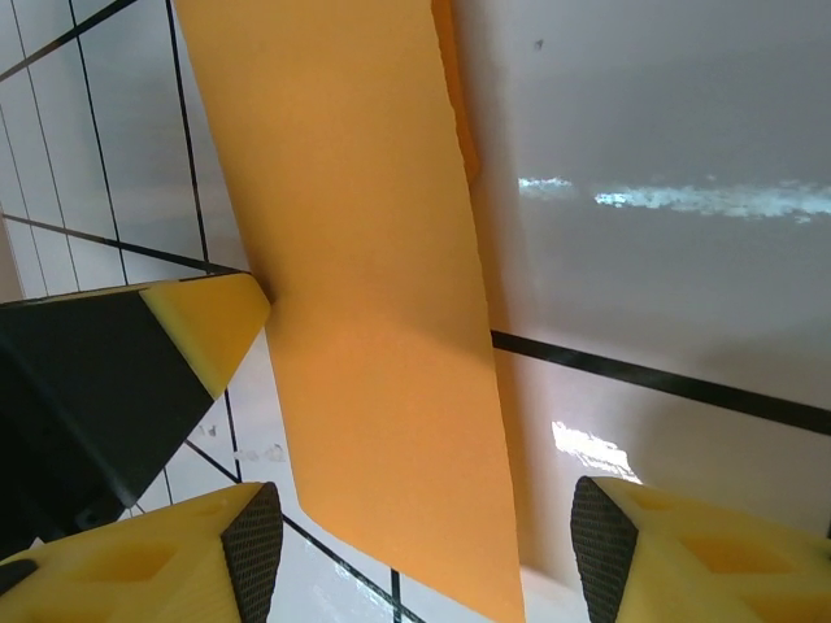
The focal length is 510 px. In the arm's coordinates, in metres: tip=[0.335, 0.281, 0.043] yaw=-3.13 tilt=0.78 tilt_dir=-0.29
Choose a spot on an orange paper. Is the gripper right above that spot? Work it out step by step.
Orange paper: at (327, 103)
Going straight down, the gripper lands at: (522, 442)
Gap right in the picture ≈ -0.056 m
Gap up in the picture ≈ 0.077 m
Picture right, in the arm's axes = (cos(yaw), sin(yaw)) = (cos(-3.13), sin(-3.13)) = (-1.000, -0.012)
Picture up, in the arm's axes = (-sin(yaw), cos(yaw)) = (0.012, -1.000)
Move = gap right × picture right + gap up × picture up = -0.056 × (-1.000, -0.012) + 0.077 × (0.012, -1.000) = (0.057, -0.076) m
New position = tip + move = (0.335, 0.281) + (0.057, -0.076) = (0.392, 0.205) m
Distance to move = √(0.057² + (-0.076)²) = 0.095 m
Lined up (within 0.02 m)? 0.095 ≥ 0.02, so no
